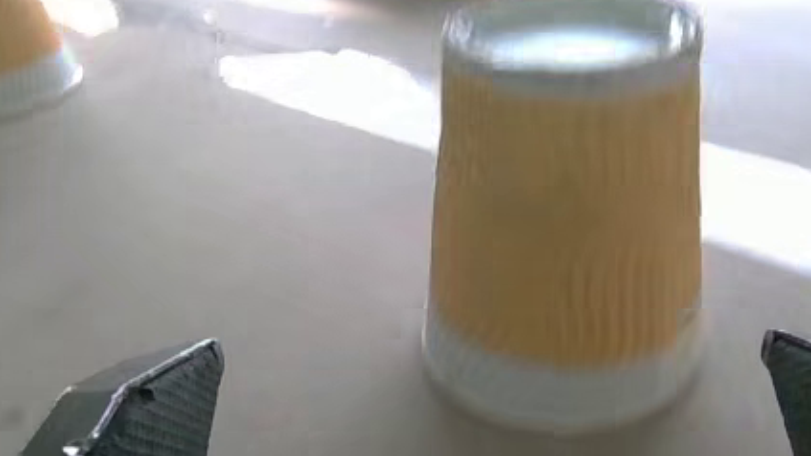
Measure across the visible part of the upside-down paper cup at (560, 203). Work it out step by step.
Real size ≈ 6.3 cm
Edges: (433, 195), (701, 213)
Size in the image = sqrt((701 - 433)^2 + (213 - 195)^2) = 269 px
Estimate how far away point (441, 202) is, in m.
0.183
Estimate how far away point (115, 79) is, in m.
0.383
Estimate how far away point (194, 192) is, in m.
0.279
